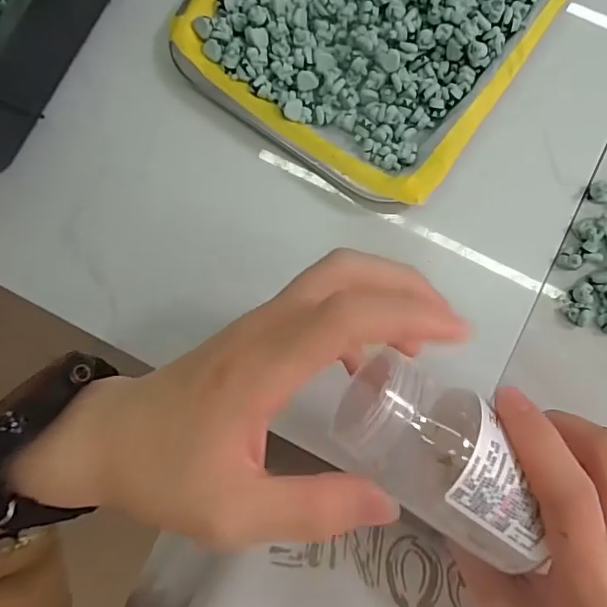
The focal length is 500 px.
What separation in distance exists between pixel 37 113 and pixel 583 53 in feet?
1.10

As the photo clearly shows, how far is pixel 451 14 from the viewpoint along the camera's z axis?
248 millimetres

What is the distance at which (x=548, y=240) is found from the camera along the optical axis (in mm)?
266

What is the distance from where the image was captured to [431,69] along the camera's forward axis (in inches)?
10.33

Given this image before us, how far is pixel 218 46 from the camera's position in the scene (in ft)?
0.94

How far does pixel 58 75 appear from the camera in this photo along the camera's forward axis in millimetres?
315

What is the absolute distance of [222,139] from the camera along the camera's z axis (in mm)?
308

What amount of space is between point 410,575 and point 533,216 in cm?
20.5

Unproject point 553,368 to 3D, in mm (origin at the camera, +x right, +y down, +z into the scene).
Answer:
(140, 35, 267)

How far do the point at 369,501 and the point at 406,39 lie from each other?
0.23 metres

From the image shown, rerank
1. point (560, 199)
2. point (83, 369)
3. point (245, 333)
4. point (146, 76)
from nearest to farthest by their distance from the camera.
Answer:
1. point (245, 333)
2. point (83, 369)
3. point (560, 199)
4. point (146, 76)

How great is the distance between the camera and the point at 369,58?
0.27 meters

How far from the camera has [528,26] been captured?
0.796ft

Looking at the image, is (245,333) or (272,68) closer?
(245,333)

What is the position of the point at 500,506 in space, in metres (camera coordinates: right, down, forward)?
(0.068, 0.068, 0.174)

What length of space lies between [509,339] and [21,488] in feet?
0.75

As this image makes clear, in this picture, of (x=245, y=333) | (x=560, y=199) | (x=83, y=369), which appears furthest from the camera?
(x=560, y=199)

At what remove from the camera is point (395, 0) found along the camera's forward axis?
25.7 centimetres

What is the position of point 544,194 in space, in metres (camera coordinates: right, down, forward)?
(0.139, -0.063, 0.263)

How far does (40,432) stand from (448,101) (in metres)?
0.24

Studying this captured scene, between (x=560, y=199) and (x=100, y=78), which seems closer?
(x=560, y=199)

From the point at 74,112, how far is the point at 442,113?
229mm
